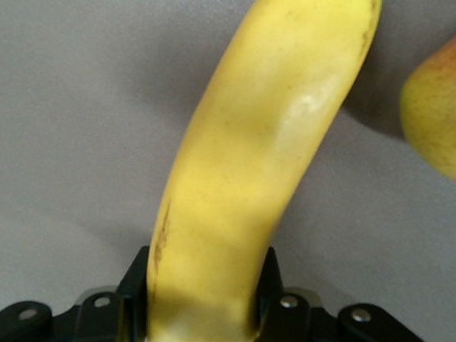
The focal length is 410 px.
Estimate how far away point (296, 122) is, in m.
0.101
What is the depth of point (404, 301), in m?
0.168
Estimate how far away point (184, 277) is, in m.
0.113
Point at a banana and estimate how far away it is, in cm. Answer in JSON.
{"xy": [284, 75], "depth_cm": 9.9}
